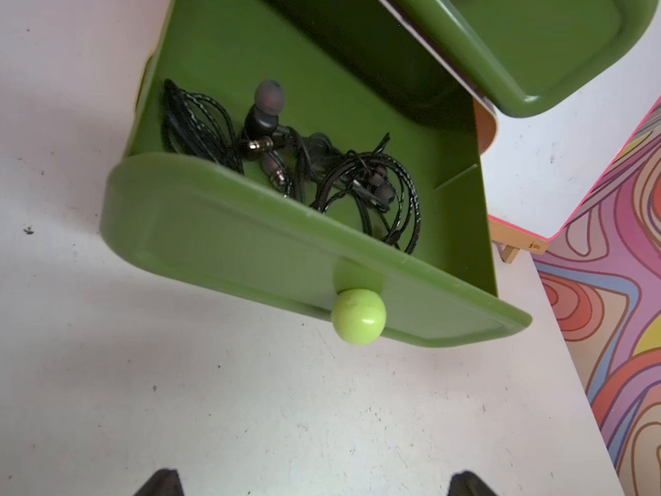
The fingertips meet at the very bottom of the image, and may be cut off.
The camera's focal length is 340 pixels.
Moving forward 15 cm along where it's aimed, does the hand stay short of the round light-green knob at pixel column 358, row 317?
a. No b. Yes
a.
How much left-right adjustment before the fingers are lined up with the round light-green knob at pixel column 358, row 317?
right: 1.4 cm
